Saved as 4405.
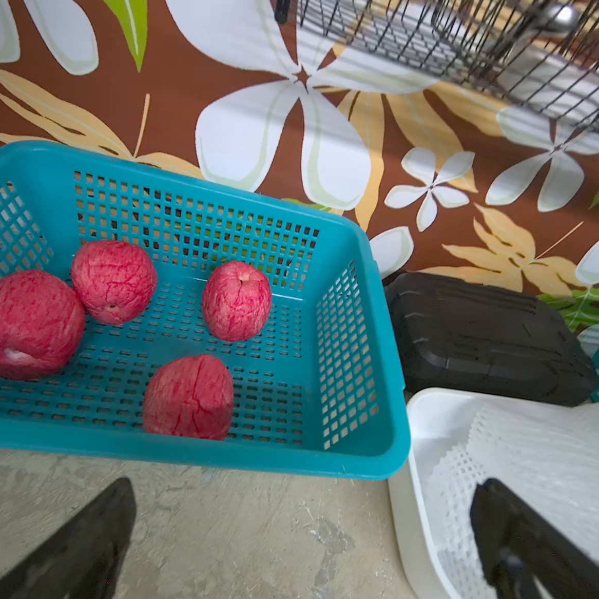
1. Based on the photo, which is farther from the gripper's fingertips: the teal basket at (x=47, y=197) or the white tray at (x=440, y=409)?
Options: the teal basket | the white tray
the teal basket
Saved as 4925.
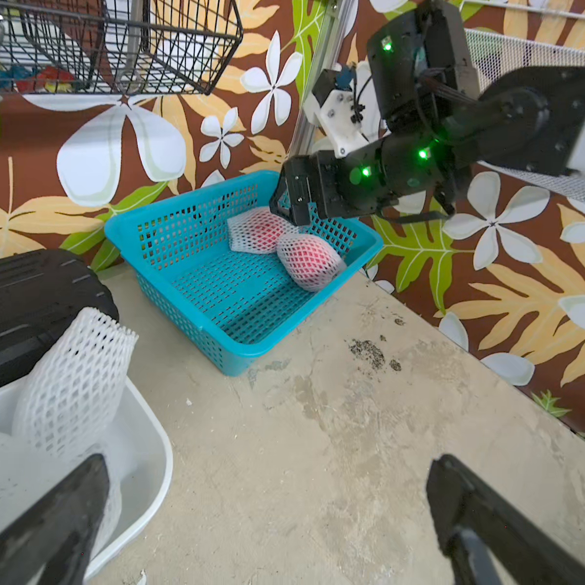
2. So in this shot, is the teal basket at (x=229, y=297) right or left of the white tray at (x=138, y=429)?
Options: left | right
right
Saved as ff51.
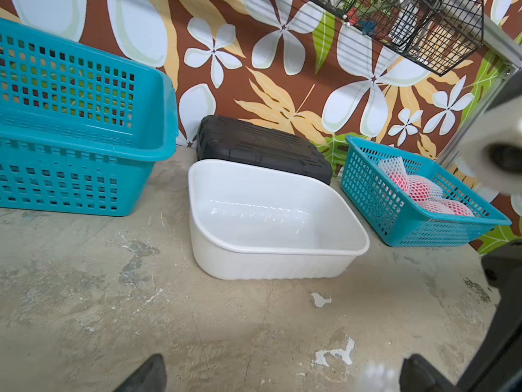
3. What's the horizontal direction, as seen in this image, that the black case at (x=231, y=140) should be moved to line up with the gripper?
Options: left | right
right
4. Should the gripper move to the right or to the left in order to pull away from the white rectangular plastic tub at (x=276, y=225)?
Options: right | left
right
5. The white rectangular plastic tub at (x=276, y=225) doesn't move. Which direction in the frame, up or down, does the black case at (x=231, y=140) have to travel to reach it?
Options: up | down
down
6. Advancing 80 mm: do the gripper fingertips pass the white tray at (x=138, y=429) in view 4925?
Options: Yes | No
No
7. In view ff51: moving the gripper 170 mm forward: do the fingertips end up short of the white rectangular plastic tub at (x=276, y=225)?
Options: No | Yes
Yes
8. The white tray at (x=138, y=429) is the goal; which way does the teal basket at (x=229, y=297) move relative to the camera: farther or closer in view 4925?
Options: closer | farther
closer
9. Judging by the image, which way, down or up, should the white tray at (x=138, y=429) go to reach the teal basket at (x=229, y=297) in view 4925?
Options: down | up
up
